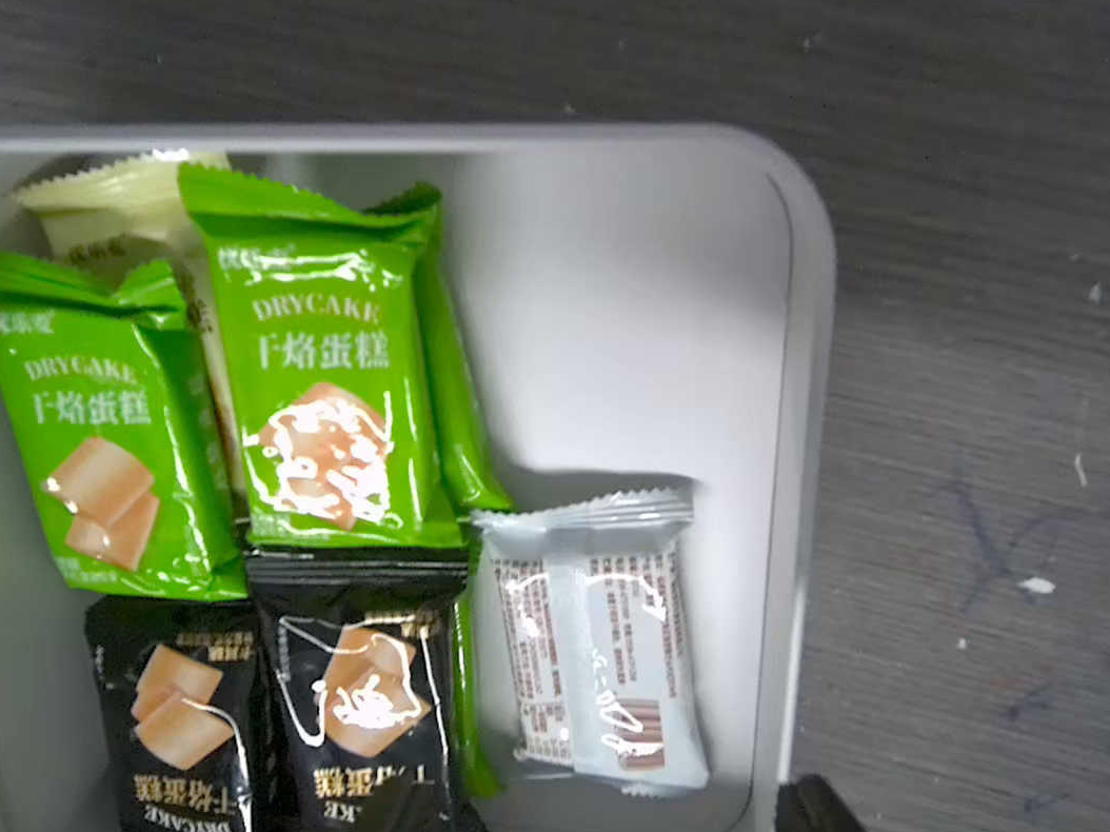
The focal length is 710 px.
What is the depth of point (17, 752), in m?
0.173
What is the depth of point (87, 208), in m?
0.160
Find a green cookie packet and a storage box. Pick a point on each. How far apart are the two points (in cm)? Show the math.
Green cookie packet: pixel (95, 353), depth ≈ 15.2 cm
Storage box: pixel (642, 248), depth ≈ 16.7 cm
Difference across the image ≈ 12.0 cm
Depth difference = 16.7 − 15.2 = 1.5 cm
Distance = √(difference across the image² + depth difference²) = √(12.0² + 1.5²) = 12.1 cm
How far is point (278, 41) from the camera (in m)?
0.166
